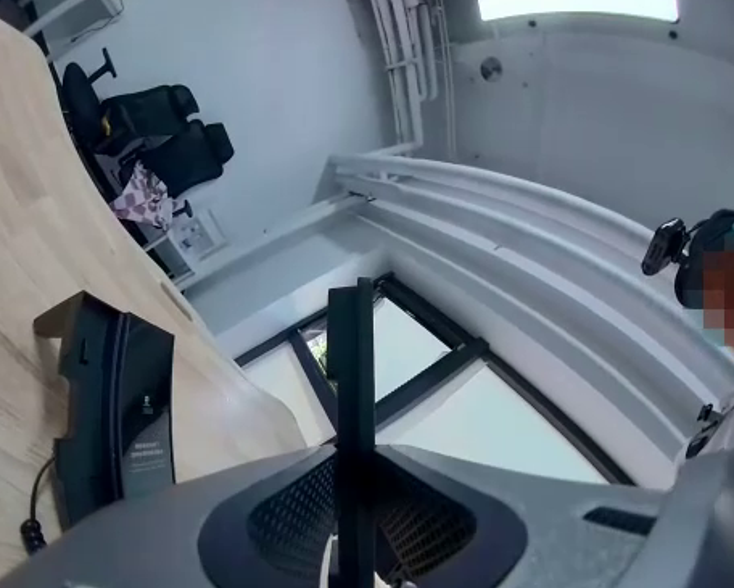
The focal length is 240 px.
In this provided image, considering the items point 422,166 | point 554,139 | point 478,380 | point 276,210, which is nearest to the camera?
point 478,380

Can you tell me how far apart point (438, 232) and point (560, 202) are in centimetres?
86.9

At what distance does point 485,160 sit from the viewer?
228.6 centimetres

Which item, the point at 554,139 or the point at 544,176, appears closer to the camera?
the point at 554,139

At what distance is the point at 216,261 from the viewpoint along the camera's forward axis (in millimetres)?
1849

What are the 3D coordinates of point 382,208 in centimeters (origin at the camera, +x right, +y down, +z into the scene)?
(13.3, -74.5, 210.1)

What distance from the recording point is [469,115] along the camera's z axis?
2.15 meters

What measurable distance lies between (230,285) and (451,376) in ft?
5.98

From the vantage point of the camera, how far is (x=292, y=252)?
6.912 feet

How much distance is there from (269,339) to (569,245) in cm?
184.1

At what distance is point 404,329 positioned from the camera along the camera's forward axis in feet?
5.66

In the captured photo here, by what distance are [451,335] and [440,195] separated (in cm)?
87.5

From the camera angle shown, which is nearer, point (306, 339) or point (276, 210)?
point (306, 339)

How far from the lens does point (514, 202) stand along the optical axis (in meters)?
1.01

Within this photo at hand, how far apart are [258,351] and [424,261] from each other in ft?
4.33

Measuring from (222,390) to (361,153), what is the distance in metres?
2.12

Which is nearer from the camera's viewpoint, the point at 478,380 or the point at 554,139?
the point at 478,380

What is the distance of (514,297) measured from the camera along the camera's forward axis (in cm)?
122.7

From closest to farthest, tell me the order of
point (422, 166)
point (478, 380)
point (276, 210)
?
point (478, 380) < point (422, 166) < point (276, 210)

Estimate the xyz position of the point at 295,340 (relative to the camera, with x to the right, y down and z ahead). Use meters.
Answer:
(-0.511, 0.327, 1.665)

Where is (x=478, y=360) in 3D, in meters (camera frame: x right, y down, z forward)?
(0.640, 0.362, 1.283)

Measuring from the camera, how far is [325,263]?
1810 millimetres

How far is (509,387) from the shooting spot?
3.832ft
